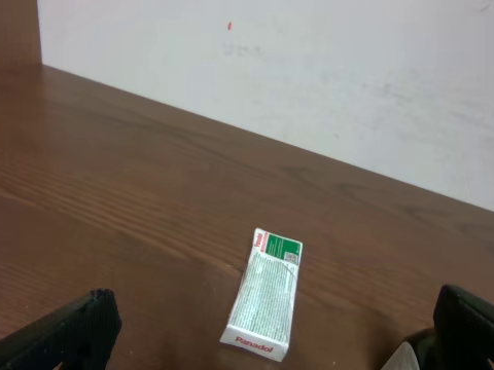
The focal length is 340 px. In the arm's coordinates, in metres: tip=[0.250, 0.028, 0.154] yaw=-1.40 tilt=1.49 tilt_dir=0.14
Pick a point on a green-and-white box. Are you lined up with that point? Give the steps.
Green-and-white box: at (258, 329)
Going straight down, the gripper lands: below the image
Offset right in the image ≈ 0.033 m
Offset up in the image ≈ 0.095 m
Image right, in the arm's axes = (cos(yaw), sin(yaw)) = (cos(-1.40), sin(-1.40)) = (0.170, -0.985)
Image up, in the arm's axes = (-sin(yaw), cos(yaw)) = (0.985, 0.170)
Move = offset right * image right + offset up * image up = 0.033 * (0.170, -0.985) + 0.095 * (0.985, 0.170) = (0.099, -0.016) m
Goal = tip + move = (0.250, 0.028) + (0.099, -0.016) = (0.349, 0.012) m
Distance to move = sqrt(0.099^2 + (-0.016)^2) = 0.100 m
Lined up (within 0.02 m)? 0.100 >= 0.02, so no
